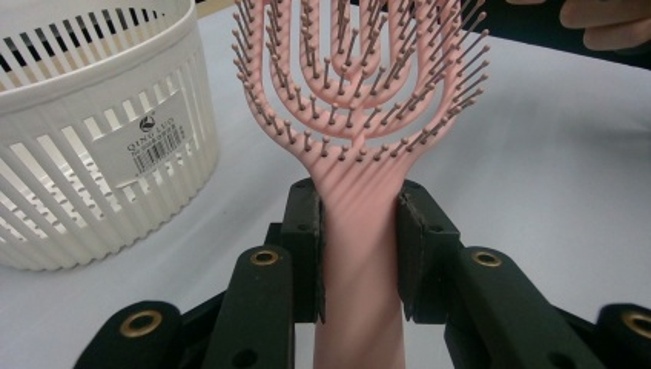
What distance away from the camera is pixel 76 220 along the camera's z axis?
0.159m

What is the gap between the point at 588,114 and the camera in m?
0.303

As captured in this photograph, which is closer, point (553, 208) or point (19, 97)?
point (19, 97)

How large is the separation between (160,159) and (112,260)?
6.5 cm

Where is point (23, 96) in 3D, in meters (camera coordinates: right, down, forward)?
(-0.102, -0.030, 0.111)

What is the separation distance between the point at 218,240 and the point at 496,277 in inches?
6.38

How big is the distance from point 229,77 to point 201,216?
171mm

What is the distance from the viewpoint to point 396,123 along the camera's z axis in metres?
0.084

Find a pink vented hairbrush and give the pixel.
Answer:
(361, 116)

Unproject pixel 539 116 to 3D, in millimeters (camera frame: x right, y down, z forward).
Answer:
(193, -62, 299)

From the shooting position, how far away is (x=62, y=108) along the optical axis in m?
0.121

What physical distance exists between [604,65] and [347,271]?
1.483 ft

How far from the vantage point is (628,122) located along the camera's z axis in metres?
0.297

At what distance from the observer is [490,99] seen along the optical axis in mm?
315

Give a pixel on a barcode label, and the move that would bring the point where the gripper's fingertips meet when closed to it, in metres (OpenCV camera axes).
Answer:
(155, 139), offset (-0.092, -0.029, 0.047)

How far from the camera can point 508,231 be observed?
208mm

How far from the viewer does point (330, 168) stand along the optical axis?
3.28 inches

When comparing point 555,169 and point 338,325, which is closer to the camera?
point 338,325

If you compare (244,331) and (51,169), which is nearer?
(244,331)
